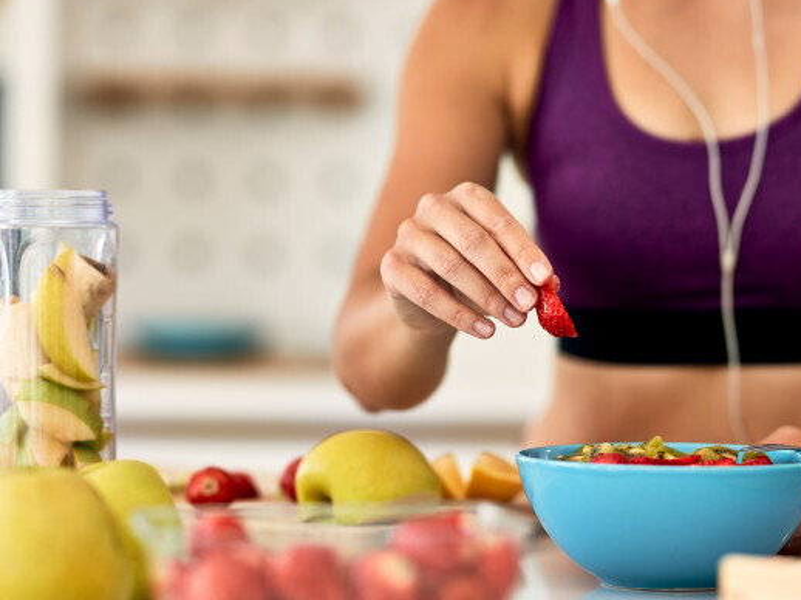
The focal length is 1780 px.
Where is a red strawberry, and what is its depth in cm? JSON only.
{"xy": [438, 543], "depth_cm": 73.9}
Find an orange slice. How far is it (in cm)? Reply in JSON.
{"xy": [494, 478], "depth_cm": 108.3}
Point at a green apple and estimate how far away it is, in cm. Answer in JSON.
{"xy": [365, 470], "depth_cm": 98.8}
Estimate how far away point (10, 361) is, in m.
0.908
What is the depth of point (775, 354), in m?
1.446
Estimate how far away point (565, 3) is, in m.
1.492
